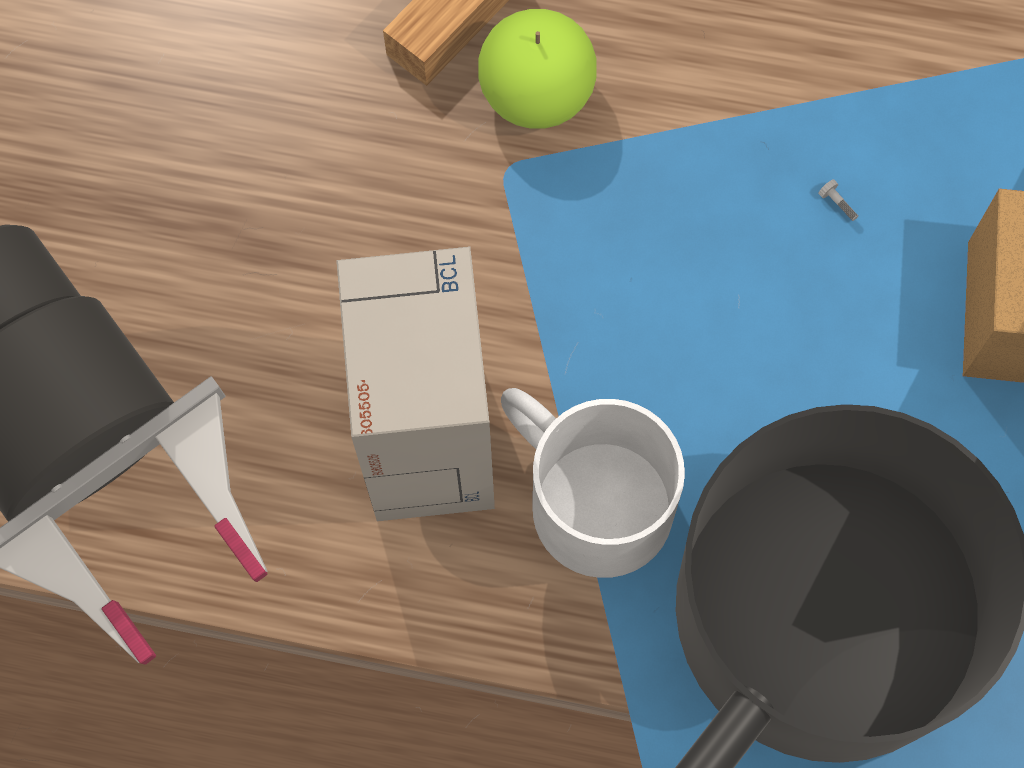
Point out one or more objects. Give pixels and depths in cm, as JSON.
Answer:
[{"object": "box", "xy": [416, 382], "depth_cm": 89.4}, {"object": "pot", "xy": [846, 587], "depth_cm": 102.1}]

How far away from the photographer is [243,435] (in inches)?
41.54

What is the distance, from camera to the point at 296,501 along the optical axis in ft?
3.42

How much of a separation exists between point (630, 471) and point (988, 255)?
0.743ft

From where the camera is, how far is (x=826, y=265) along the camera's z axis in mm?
1085

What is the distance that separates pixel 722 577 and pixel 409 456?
7.97 inches

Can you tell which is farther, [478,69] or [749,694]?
[478,69]

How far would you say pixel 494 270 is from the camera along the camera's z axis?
1085 millimetres

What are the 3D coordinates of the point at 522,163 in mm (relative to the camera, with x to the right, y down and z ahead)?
(6, -129, 1106)

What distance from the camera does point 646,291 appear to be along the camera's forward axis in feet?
3.54

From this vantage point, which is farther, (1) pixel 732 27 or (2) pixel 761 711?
(1) pixel 732 27

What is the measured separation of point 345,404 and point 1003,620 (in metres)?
0.37

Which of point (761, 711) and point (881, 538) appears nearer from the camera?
point (761, 711)

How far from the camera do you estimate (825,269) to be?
108.4 centimetres

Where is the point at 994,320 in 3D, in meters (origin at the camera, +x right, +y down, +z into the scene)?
(0.253, -0.033, 0.993)

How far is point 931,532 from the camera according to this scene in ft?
3.38

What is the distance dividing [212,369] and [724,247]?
0.984 feet

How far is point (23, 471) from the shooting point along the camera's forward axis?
752 mm
